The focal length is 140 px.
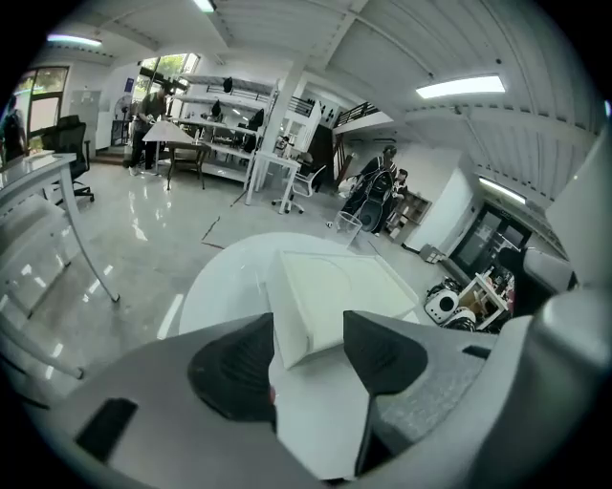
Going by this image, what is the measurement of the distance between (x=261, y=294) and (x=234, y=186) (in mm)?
2656

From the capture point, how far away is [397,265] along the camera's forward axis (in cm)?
226.4

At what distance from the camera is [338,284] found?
0.204 m

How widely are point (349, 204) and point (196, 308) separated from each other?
232.1 cm

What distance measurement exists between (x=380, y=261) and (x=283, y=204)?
188.8cm

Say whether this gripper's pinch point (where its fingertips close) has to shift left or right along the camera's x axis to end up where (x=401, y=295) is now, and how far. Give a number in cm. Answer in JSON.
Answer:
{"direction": "right", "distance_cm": 17.0}

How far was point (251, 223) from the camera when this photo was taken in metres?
1.631

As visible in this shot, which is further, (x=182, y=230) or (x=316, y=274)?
(x=182, y=230)

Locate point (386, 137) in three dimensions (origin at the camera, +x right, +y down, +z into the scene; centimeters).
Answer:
(256.1, -341.2, 369.0)

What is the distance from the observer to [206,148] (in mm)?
1508

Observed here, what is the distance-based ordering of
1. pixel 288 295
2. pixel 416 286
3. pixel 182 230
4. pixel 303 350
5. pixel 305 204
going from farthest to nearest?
pixel 305 204
pixel 416 286
pixel 182 230
pixel 288 295
pixel 303 350

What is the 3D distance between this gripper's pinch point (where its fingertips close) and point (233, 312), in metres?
0.152

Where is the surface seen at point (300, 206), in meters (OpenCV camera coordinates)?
(-0.111, -0.623, 2.452)

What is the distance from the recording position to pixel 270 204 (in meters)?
2.232

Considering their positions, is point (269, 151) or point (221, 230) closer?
point (221, 230)

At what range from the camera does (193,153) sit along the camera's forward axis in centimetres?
181.0

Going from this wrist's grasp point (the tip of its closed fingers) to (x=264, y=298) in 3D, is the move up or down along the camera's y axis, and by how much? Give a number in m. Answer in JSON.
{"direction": "down", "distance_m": 0.041}

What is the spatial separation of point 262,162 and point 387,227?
371.3cm

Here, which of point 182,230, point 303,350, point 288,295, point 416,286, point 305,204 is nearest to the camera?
point 303,350

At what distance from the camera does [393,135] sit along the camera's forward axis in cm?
350.6

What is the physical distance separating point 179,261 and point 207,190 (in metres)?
1.462

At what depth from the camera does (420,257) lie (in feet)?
10.803

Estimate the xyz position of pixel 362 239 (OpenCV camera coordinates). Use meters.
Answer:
(1.041, -0.064, 2.600)

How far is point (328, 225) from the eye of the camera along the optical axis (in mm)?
2444

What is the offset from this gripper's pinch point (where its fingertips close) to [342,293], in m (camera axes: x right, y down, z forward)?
(0.042, 0.018, 0.082)

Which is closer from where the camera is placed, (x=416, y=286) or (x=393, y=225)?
(x=416, y=286)

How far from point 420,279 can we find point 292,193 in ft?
9.115
